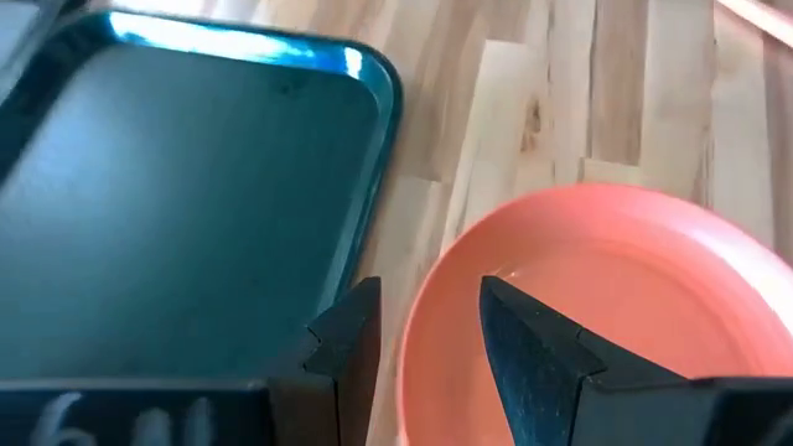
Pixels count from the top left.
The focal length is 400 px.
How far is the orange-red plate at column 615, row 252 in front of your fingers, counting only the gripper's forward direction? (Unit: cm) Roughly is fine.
around 15 cm

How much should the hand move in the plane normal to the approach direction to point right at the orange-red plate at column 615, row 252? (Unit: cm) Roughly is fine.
right by 14 cm and down by 5 cm

